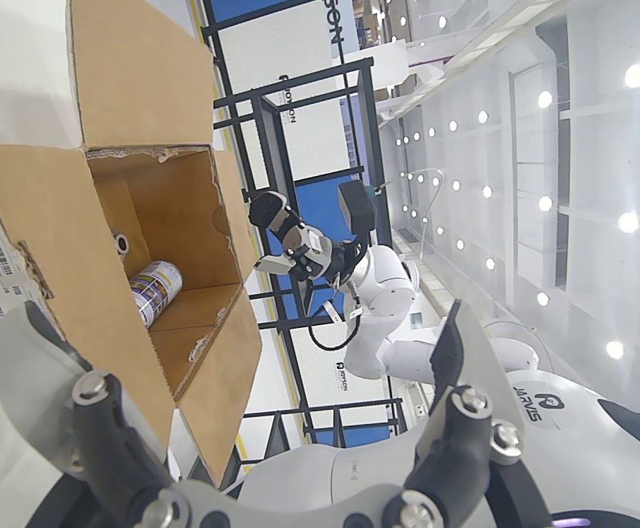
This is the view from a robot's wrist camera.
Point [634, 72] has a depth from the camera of 376.1 centimeters.
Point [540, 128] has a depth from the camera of 462.9 centimeters.
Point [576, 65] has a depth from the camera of 433.5 centimeters.
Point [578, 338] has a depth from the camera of 455.9 centimeters.
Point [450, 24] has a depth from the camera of 504.7 centimeters.
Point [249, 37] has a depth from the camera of 298.4 centimeters.
